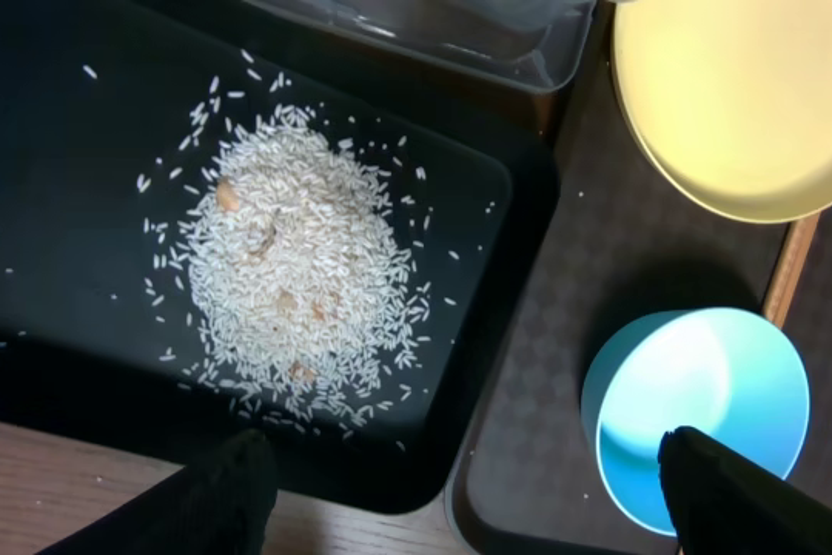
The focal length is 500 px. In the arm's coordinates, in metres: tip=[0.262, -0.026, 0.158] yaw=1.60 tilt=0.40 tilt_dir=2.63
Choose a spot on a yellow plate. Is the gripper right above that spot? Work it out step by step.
Yellow plate: at (766, 84)
Spot straight below the gripper: (393, 307)
Gap right in the picture ~ 0.210 m
Gap up in the picture ~ 0.122 m
Picture right, in the arm's axes = (cos(yaw), sin(yaw)) = (cos(1.60), sin(1.60)) = (-0.029, 1.000)
Picture up, in the arm's axes = (-sin(yaw), cos(yaw)) = (-1.000, -0.029)
Move = gap right * picture right + gap up * picture up = 0.210 * (-0.029, 1.000) + 0.122 * (-1.000, -0.029) = (-0.128, 0.206) m
New position = tip + move = (0.262, -0.026) + (-0.128, 0.206) = (0.134, 0.180) m
Length of the move = sqrt((-0.128)**2 + 0.206**2) = 0.243 m
Lined up (within 0.02 m)? 0.243 >= 0.02, so no
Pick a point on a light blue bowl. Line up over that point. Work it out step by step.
Light blue bowl: at (698, 369)
Spot straight below the gripper: (393, 307)
Gap right in the picture ~ 0.180 m
Gap up in the picture ~ -0.042 m
Picture right, in the arm's axes = (cos(yaw), sin(yaw)) = (cos(1.60), sin(1.60)) = (-0.029, 1.000)
Picture up, in the arm's axes = (-sin(yaw), cos(yaw)) = (-1.000, -0.029)
Move = gap right * picture right + gap up * picture up = 0.180 * (-0.029, 1.000) + (-0.042) * (-1.000, -0.029) = (0.037, 0.181) m
New position = tip + move = (0.262, -0.026) + (0.037, 0.181) = (0.299, 0.155) m
Length of the move = sqrt(0.037**2 + 0.181**2) = 0.185 m
Lined up before the move (within 0.02 m)? 0.185 >= 0.02, so no
